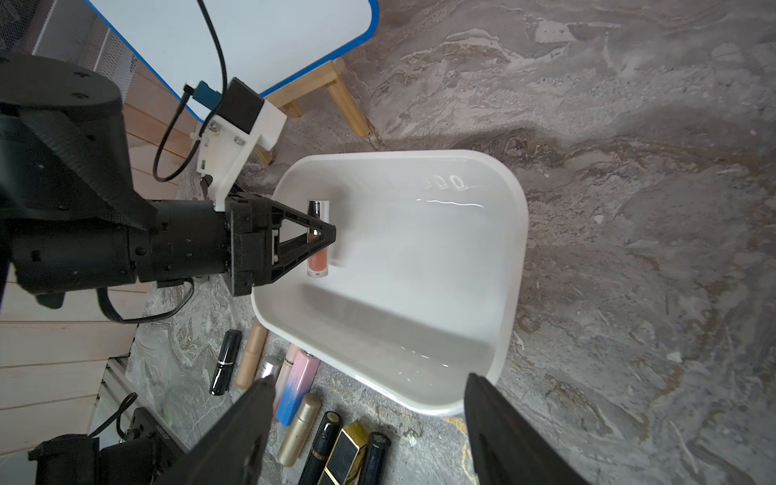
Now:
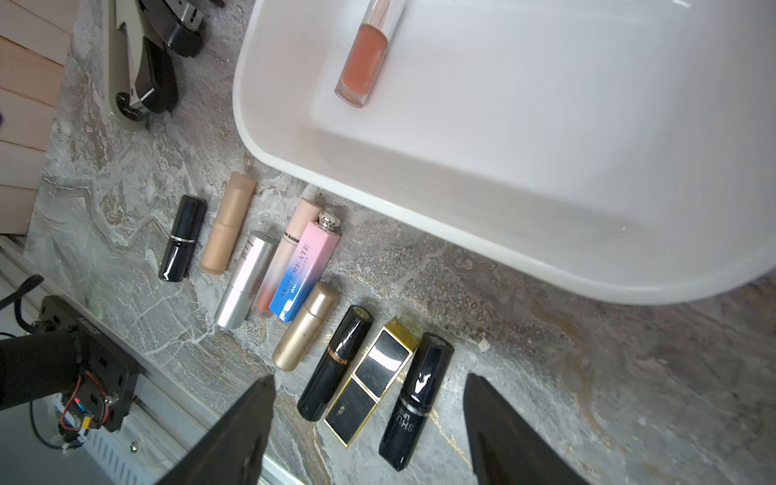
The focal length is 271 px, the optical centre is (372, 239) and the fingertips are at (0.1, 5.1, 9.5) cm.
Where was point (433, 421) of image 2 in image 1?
out of view
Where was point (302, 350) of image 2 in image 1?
[297, 449]
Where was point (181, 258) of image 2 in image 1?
[224, 376]
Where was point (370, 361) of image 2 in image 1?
[336, 458]
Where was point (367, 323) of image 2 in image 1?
[336, 426]
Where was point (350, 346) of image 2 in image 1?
[325, 445]
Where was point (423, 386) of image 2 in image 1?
[370, 479]
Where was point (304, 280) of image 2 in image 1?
[296, 394]
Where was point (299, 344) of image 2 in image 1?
[294, 444]
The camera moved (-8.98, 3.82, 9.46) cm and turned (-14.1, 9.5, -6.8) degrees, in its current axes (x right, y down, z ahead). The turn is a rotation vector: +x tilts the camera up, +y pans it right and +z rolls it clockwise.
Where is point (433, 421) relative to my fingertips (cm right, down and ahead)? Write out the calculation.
Match in image 1: out of view, so can't triangulate
Depth by eye ≈ 17.3 cm
Right of the camera ≈ 3.9 cm
Down from the camera ≈ 10.9 cm
From the fingertips = (right, down, depth) - fingertips = (3.9, 10.9, 17.3) - (0.1, 5.1, 9.5) = (3.8, 5.8, 7.8) cm
Between the fingers? no
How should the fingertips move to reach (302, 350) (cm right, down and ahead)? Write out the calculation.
Match in image 1: (297, 449)
Lens distortion: small
With the camera's turn undone = (297, 449) rotated by (14.1, -9.5, 6.8) degrees = (241, 356)
Disparity in x = 241 - 302 = -61 px
Pixels from centre = 241 - 372 = -131 px
Depth = (focal length · move right - pixels from centre · move ahead) / disparity = (271 · (-8.98) - (-131) · 9.46) / (-61) = (-2433.58 - (-1239.26)) / (-61) = -1194.32 / (-61) = 19.6 cm
Right of the camera ≈ -5.0 cm
Down from the camera ≈ 7.5 cm
From the fingertips = (right, down, depth) - fingertips = (-5.0, 7.5, 19.6) - (0.1, 5.1, 9.5) = (-5.1, 2.4, 10.1) cm
Between the fingers? no
